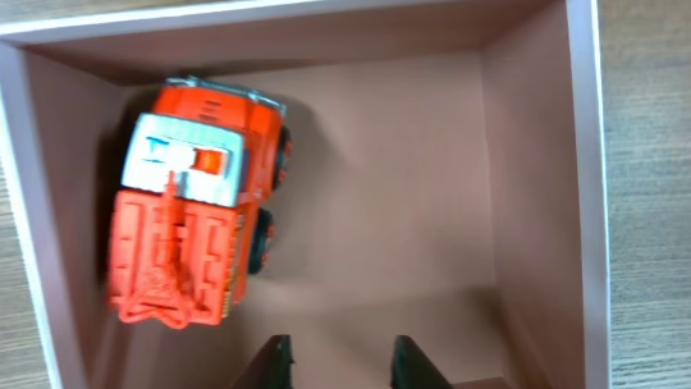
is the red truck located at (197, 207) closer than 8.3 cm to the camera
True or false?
false

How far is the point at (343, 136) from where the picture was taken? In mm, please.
220 mm

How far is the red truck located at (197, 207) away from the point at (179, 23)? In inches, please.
2.4 in

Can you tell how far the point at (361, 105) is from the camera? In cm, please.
22.0 cm

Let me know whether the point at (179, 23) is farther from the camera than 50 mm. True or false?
true

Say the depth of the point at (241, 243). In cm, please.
15.8 cm

